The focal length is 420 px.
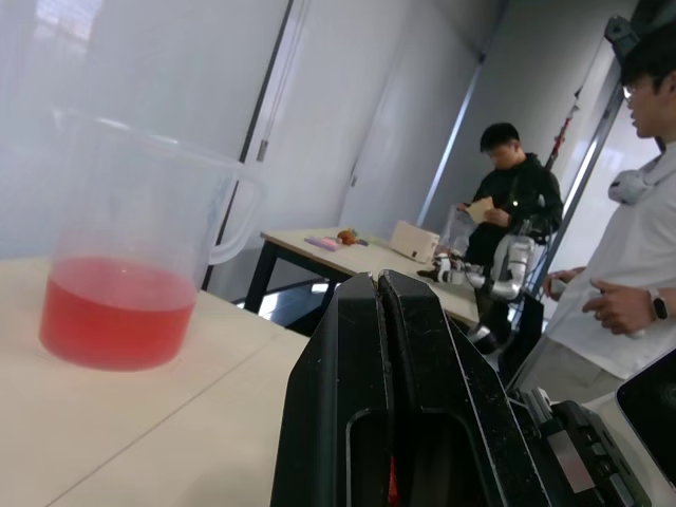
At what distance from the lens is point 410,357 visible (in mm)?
64

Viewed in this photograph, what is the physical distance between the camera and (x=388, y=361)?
0.065 metres

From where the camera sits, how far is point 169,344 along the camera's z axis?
0.527 m

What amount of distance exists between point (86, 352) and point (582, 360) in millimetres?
981

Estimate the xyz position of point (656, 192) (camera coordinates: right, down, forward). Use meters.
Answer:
(0.725, -0.148, 0.934)

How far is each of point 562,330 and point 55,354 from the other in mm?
998

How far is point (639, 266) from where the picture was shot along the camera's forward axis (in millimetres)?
936

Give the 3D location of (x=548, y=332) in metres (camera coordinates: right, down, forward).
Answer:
(0.512, 0.183, 1.007)

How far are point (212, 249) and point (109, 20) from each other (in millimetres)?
617

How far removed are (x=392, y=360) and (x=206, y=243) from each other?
0.495 meters

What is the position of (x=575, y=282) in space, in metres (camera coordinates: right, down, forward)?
(0.579, 0.062, 1.010)

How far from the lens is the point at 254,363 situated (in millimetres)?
598

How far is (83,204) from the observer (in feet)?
1.461

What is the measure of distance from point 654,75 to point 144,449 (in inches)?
47.20

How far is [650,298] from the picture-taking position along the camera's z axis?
88.5cm

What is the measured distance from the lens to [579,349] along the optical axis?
0.948 meters

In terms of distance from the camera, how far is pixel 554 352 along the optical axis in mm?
983

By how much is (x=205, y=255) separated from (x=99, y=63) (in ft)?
1.924
